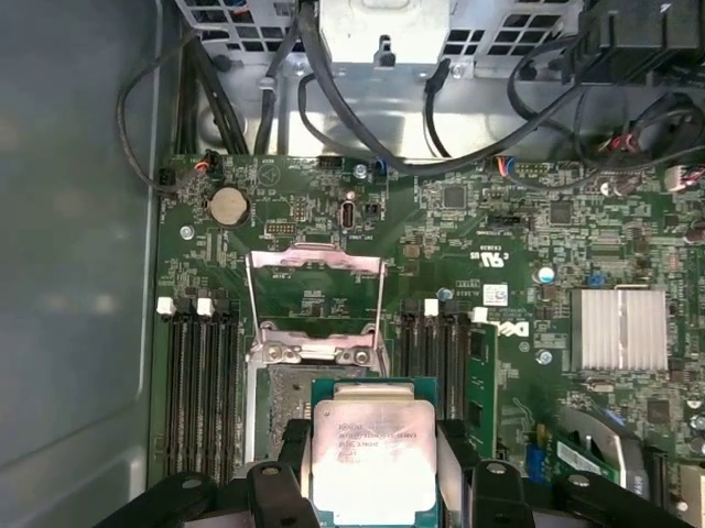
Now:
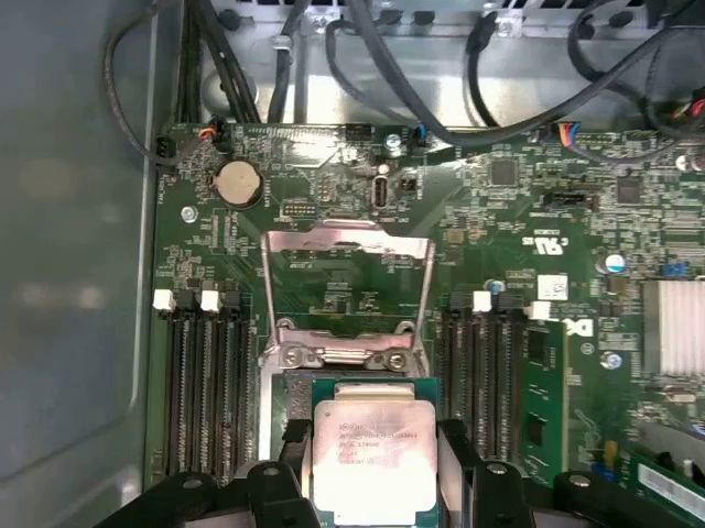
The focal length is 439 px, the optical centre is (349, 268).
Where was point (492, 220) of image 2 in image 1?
[444, 237]
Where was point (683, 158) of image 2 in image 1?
[606, 185]
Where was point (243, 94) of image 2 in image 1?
[233, 127]
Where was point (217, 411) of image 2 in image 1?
[210, 400]
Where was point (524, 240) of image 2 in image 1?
[472, 254]
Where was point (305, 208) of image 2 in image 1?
[285, 227]
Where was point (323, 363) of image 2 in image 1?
[300, 359]
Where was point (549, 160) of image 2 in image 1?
[493, 186]
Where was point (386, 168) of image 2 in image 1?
[353, 195]
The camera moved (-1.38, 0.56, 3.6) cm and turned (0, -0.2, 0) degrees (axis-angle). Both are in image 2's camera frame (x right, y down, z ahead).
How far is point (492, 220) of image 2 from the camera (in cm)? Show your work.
In image 1: (444, 237)
Lens distortion: small
Corrected for the turn = (444, 237) rotated by (0, 0.2, 0) degrees = (446, 237)
Parallax in x = 446 - 492 = -46 px
Pixels from centre = 446 - 349 = 97 px
Depth = (focal length * move right - pixels from centre * move ahead) / parallax = (439 * (-1.38) - 97 * 3.6) / (-46) = (-605.82 - 349.2) / (-46) = -955.02 / (-46) = 20.8 cm
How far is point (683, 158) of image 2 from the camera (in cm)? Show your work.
In image 1: (606, 185)
Lens distortion: small
Corrected for the turn = (606, 185) rotated by (0, 0.2, 0) degrees = (608, 185)
Parallax in x = 608 - 683 = -75 px
Pixels from centre = 608 - 349 = 259 px
Depth = (focal length * move right - pixels from centre * move ahead) / parallax = (439 * (-1.38) - 259 * 3.6) / (-75) = (-605.82 - 932.4) / (-75) = -1538.22 / (-75) = 20.5 cm
